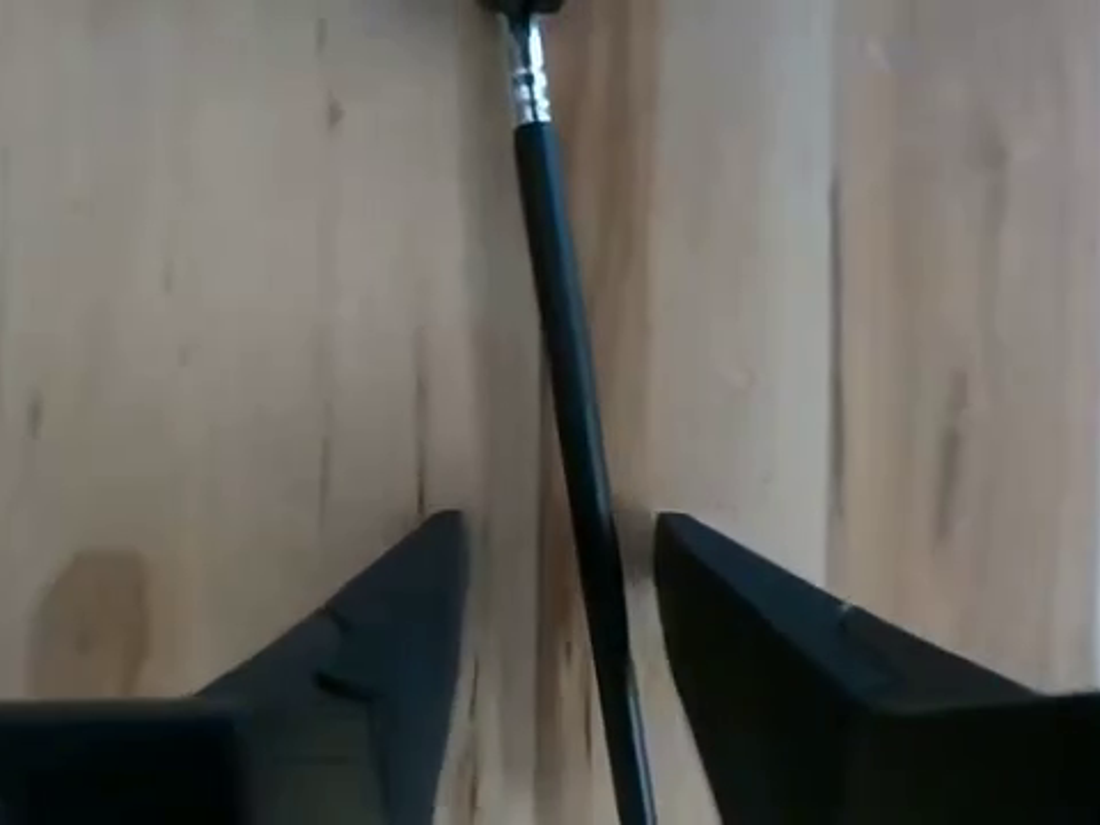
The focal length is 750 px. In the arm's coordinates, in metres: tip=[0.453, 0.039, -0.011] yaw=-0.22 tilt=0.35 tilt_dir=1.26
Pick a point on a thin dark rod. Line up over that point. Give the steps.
Thin dark rod: at (539, 163)
Spot straight below the gripper: (572, 540)
Offset right in the image ≈ -0.006 m
Offset up in the image ≈ 0.051 m
Image right, in the arm's axes = (cos(yaw), sin(yaw)) = (cos(-0.22), sin(-0.22)) = (0.976, -0.218)
Image up, in the arm's axes = (-sin(yaw), cos(yaw)) = (0.218, 0.976)
Move = offset right × image right + offset up × image up = -0.006 × (0.976, -0.218) + 0.051 × (0.218, 0.976) = (0.005, 0.051) m
Target = tip + move = (0.453, 0.039) + (0.005, 0.051) = (0.458, 0.090) m
Distance to move = √(0.005² + 0.051²) = 0.051 m
Lined up to begin with (within 0.02 m)? 0.051 ≥ 0.02, so no
